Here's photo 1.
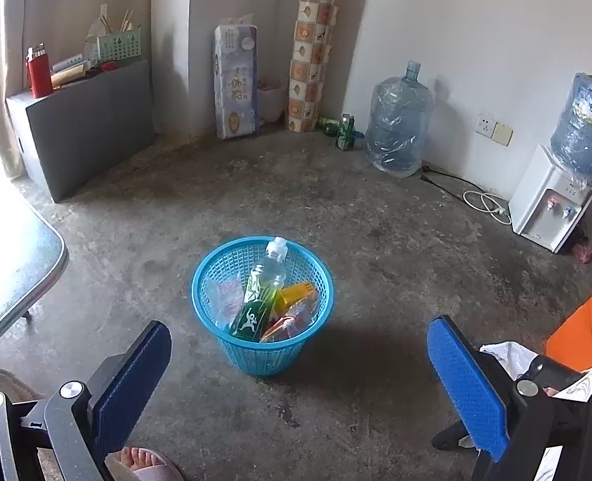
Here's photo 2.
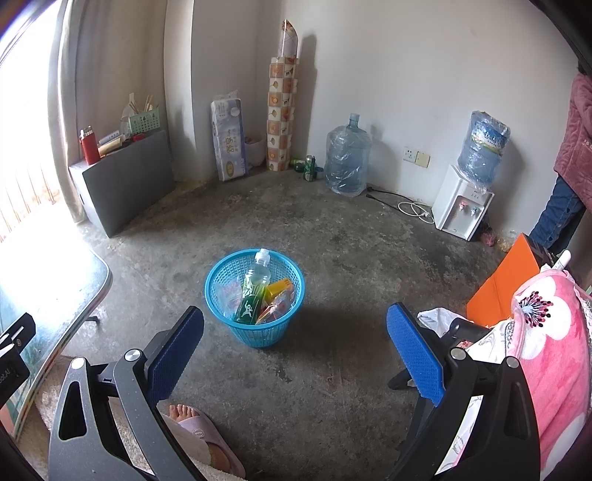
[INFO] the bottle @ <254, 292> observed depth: 57.3 centimetres.
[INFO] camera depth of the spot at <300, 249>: 96.3 centimetres.
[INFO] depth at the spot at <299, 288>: 56.3 centimetres.
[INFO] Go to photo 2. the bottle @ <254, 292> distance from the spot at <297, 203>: 74.5 centimetres.
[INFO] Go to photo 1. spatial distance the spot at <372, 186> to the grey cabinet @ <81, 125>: 114.3 centimetres.
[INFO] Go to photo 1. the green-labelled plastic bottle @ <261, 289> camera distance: 58.0 centimetres.
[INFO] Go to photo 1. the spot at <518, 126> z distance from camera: 111.3 centimetres.
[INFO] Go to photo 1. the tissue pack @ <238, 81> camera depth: 123.2 centimetres.
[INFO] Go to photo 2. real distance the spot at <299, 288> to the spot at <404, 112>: 124.3 centimetres.
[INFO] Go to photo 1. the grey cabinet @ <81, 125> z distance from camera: 91.8 centimetres.
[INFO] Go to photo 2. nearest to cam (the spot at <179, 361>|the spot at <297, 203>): The spot at <179, 361>.
